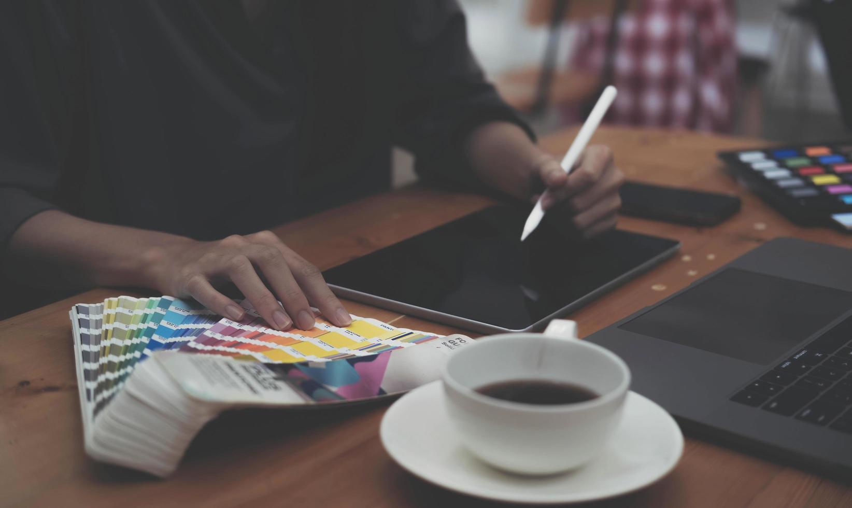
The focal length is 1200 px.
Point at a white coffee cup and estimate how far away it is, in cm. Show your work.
Location: (535, 422)
Endpoints: (446, 401), (624, 398)
Span in pixels = sqrt((624 - 446)^2 + (401 - 398)^2) = 178 px
True span: about 9.1 cm
Depth = focal length * true span / span in pixels = 1200 * 9.1 / 178 = 61.3 cm
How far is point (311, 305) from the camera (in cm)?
82.2
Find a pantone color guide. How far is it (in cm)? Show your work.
Location: (216, 337)
Endpoints: (76, 342), (439, 337)
Span in pixels = sqrt((439 - 76)^2 + (342 - 337)^2) = 363 px
True span: about 23.0 cm
Depth = focal length * true span / span in pixels = 1200 * 23.0 / 363 = 76.0 cm
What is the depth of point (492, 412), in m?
0.600
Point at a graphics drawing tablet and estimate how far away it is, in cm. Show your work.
Location: (497, 272)
Endpoints: (328, 282), (678, 247)
Span in pixels = sqrt((678 - 328)^2 + (282 - 247)^2) = 352 px
True span: about 26.8 cm
Depth = focal length * true span / span in pixels = 1200 * 26.8 / 352 = 91.4 cm
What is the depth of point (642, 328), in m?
0.800
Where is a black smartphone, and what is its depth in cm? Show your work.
Location: (677, 205)
Endpoints: (621, 198), (738, 210)
Span in pixels = sqrt((738 - 621)^2 + (210 - 198)^2) = 118 px
True span: about 10.7 cm
Depth = focal length * true span / span in pixels = 1200 * 10.7 / 118 = 108.8 cm
